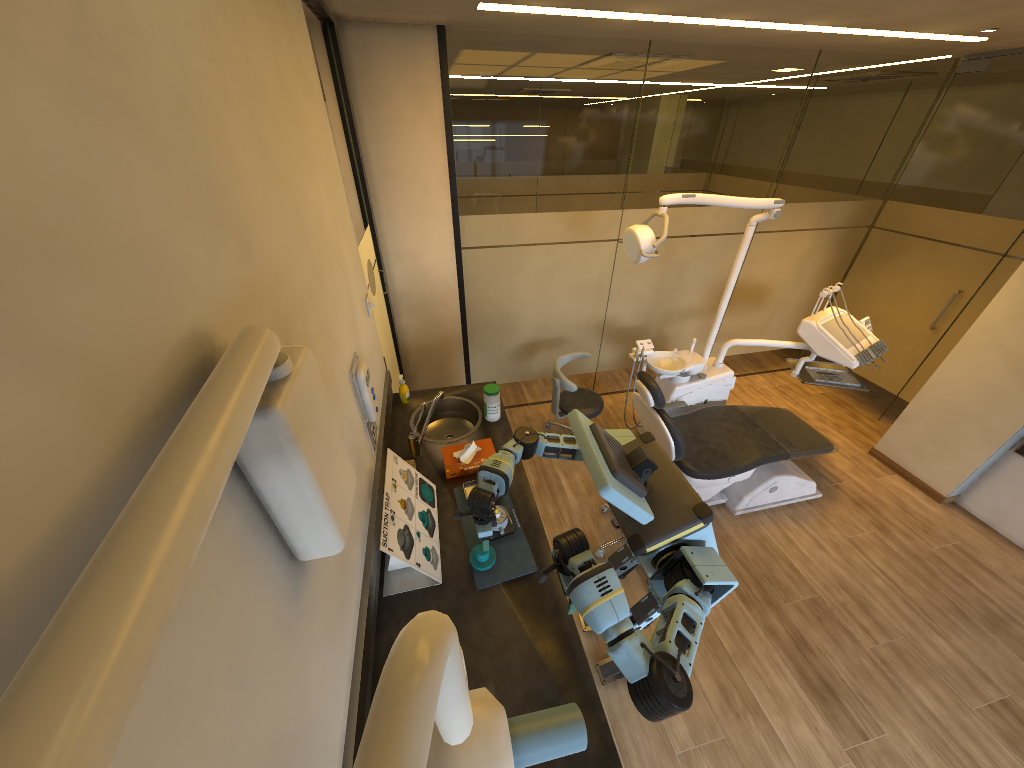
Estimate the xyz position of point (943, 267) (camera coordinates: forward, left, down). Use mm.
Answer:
(2767, -3277, -885)

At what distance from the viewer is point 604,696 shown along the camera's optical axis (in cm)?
170.0

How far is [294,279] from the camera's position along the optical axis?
2.780 ft

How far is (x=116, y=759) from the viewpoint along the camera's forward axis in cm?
31.0

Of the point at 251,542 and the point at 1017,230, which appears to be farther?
the point at 1017,230

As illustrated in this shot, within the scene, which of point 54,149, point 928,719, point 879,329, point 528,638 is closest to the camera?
point 54,149

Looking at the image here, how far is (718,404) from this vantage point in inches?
112.13

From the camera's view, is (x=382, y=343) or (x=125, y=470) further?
(x=382, y=343)

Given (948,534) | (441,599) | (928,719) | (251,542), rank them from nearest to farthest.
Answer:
(251,542) < (441,599) < (928,719) < (948,534)

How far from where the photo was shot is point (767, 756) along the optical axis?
1540 millimetres

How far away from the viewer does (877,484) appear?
272.5 centimetres

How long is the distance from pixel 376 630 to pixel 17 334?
1.163 m

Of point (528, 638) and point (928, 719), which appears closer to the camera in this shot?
point (528, 638)

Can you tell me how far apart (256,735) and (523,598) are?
2.728 feet

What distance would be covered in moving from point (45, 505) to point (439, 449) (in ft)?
4.893

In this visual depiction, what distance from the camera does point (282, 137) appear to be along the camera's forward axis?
88.4cm

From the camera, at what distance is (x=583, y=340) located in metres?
3.203

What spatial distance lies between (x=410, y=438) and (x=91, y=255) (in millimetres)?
1342

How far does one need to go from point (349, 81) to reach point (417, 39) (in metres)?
0.415

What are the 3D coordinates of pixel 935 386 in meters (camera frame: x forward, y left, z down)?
(2.532, -2.944, 0.017)

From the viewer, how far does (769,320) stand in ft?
11.648

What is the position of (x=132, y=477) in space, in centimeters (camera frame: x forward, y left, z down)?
(35.8, 37.3, 9.2)

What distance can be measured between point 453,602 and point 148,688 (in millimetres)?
955
